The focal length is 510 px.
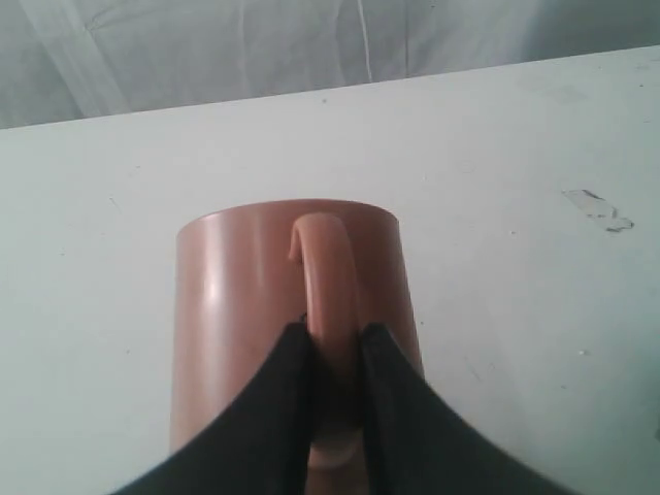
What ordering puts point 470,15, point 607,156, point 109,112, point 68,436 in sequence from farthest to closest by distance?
1. point 109,112
2. point 470,15
3. point 607,156
4. point 68,436

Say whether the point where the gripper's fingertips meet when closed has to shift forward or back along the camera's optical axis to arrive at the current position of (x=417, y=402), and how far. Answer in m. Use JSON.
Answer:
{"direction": "back", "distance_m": 0.038}

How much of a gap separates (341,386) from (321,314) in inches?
0.61

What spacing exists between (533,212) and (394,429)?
33.2 cm

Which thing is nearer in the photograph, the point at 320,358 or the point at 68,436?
the point at 320,358

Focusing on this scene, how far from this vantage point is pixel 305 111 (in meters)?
0.53

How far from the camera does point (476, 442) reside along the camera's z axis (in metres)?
0.07

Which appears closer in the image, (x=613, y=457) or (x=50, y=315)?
(x=613, y=457)

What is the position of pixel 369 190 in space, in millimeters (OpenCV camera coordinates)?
(34, -28, 415)

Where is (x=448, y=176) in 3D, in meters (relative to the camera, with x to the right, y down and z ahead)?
(0.099, -0.040, 0.417)

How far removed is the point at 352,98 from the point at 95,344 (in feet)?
1.12

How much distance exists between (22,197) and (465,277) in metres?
0.40

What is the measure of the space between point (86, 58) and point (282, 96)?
0.868ft

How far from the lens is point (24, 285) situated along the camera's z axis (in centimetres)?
37.6

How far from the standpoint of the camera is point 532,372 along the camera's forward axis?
27.7 cm

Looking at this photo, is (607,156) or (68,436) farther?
(607,156)

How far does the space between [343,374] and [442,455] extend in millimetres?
41

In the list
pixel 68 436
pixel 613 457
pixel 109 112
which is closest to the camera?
pixel 613 457

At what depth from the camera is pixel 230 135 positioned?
1.667 ft

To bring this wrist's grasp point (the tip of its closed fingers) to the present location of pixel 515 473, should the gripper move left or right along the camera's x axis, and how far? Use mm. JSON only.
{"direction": "right", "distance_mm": 21}

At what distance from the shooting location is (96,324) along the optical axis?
1.113 ft

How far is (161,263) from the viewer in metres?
0.38

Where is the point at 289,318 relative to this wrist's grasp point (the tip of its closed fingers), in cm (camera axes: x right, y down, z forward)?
(-1.1, -0.9, 0.7)

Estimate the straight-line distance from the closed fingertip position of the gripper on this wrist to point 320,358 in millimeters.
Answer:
13

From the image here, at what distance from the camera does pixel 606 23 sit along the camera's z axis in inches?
23.52

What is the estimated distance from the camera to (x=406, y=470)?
0.209 ft

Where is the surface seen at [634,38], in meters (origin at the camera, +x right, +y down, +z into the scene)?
(0.365, -0.221, 0.609)
